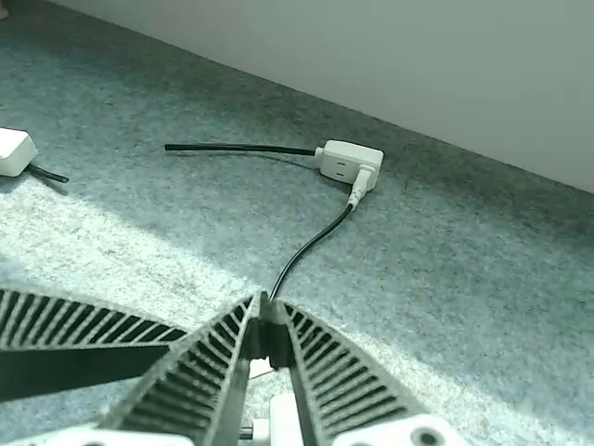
[request] Point <518, 419> closer than point <5, 65>? Yes or no?
[reply] yes
[request] Say the depth of point <187, 388>.
[reply] around 8.6 cm
[request] Which of point <452, 317> and point <567, 232> is the camera farther from?
[reply] point <567, 232>
[request] how about point <529, 63>, is it farther than 20 cm from the camera
Yes or no?
[reply] yes
